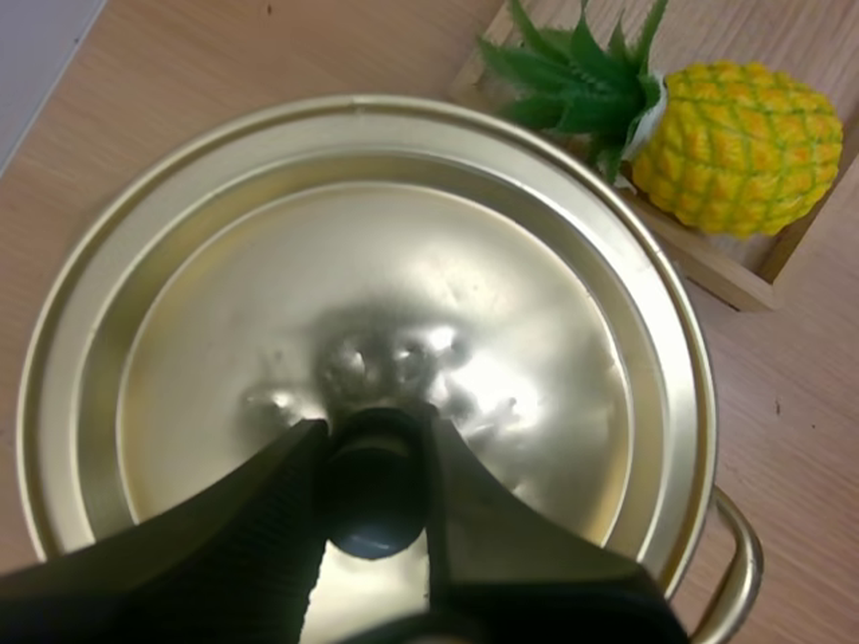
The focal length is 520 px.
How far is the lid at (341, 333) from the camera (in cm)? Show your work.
True size ≈ 16.3 cm
Edge pixels: (42, 316), (705, 354)
Size in the image = √((705 − 42)² + (354 − 316)²) = 664 px
Depth = focal length × true size / size in the image = 520 × 16.3 / 664 = 12.8 cm
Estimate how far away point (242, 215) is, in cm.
13.4
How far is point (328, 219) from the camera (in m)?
0.14
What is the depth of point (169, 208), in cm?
12.7
